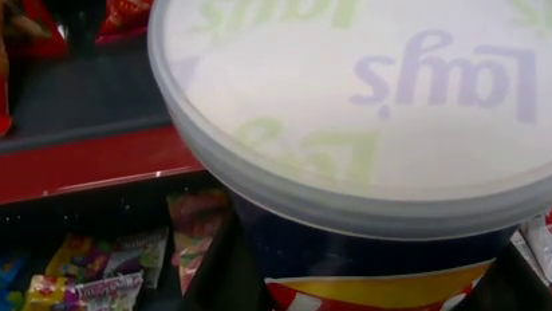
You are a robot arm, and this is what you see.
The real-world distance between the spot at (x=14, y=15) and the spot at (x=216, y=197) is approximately 42.1 cm.
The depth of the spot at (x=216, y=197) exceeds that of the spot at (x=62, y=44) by 29.9 cm.
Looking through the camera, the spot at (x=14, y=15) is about 49.5 cm away.
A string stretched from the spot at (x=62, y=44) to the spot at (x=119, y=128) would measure 21.0 cm.
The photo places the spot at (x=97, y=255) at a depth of 79.3 cm.
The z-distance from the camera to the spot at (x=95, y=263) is 78.2 cm.
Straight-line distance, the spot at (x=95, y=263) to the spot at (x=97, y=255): 1.7 cm.
